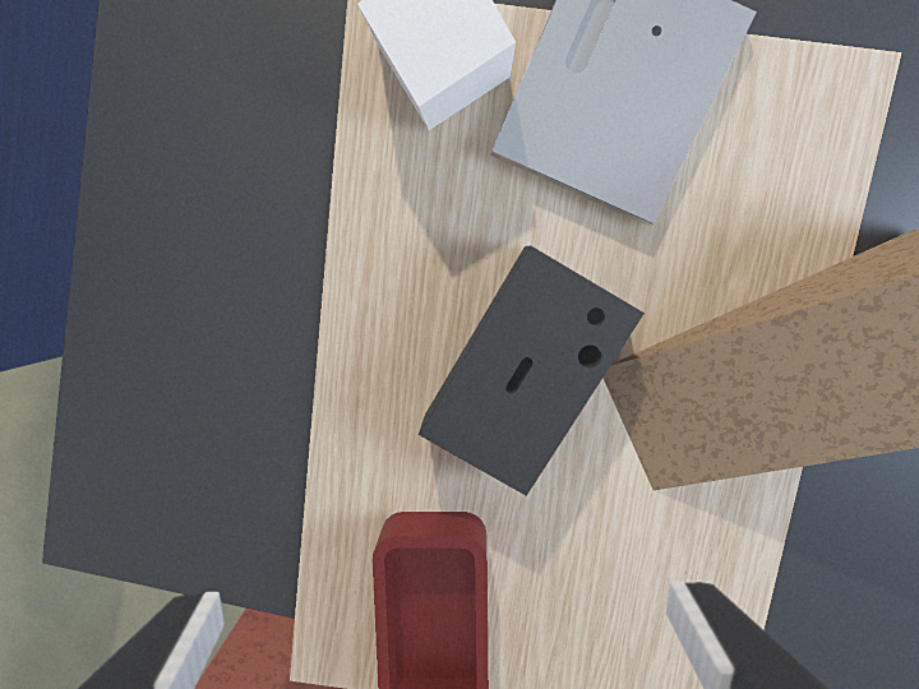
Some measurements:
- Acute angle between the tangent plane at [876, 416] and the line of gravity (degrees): 63°
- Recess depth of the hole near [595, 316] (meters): 0.004 m
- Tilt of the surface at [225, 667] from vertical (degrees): 0°
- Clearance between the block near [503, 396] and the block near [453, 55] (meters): 0.071 m
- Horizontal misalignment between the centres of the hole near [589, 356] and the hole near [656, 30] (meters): 0.146 m
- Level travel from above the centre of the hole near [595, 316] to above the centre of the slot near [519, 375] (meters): 0.043 m
